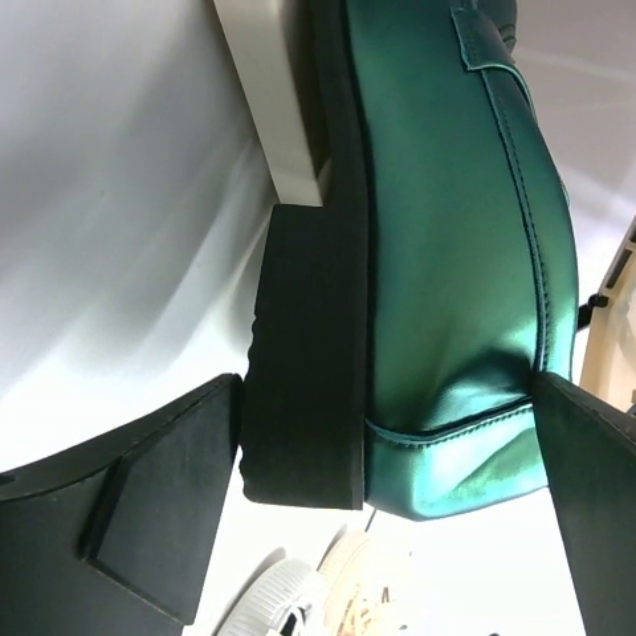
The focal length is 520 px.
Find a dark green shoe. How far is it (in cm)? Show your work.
Position in the image: (416, 301)
Edges: (268, 239), (575, 273)
Size in pixels = sqrt((575 - 268)**2 + (273 - 239)**2) = 309 px
Physical size ~ 9.0 cm
Distance = focal length * physical size / size in pixels = 520 * 9.0 / 309 = 15.1 cm
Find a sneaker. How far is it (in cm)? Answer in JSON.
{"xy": [284, 603], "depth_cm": 35.4}
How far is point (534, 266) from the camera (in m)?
0.137
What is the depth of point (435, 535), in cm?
104.5
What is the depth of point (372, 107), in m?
0.156
